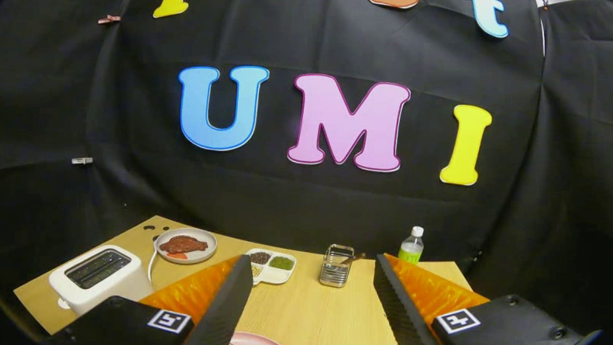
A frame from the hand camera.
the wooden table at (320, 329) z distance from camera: 46.0 cm
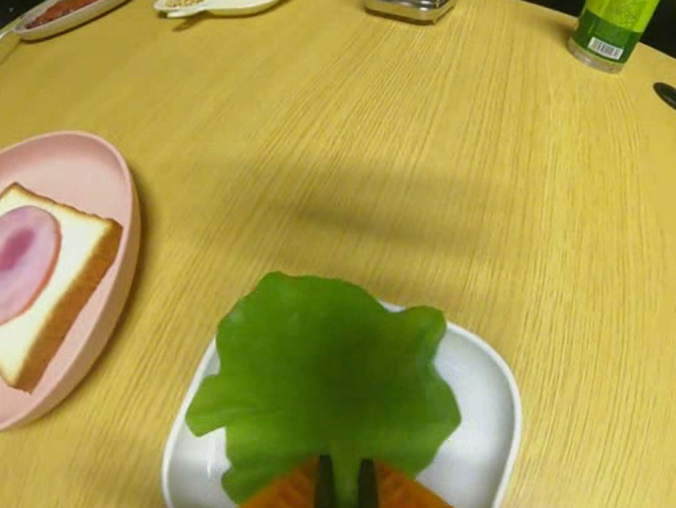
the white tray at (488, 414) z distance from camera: 16.9 cm
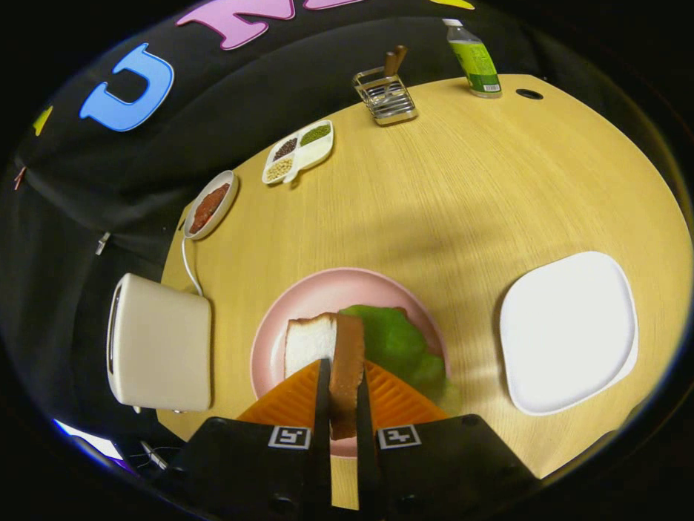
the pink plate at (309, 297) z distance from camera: 25.4 cm
